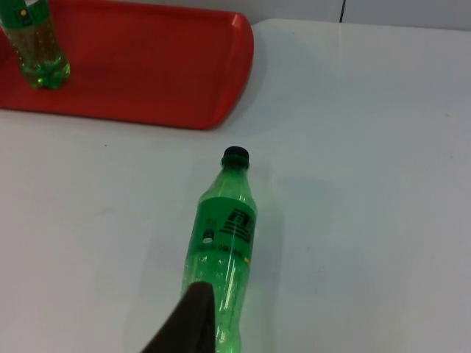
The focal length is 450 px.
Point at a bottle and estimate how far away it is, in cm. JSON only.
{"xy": [219, 248], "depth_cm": 39.5}
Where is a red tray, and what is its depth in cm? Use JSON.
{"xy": [151, 64], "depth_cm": 64.4}
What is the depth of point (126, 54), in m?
0.658
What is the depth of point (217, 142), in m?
0.555
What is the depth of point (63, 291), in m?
0.434
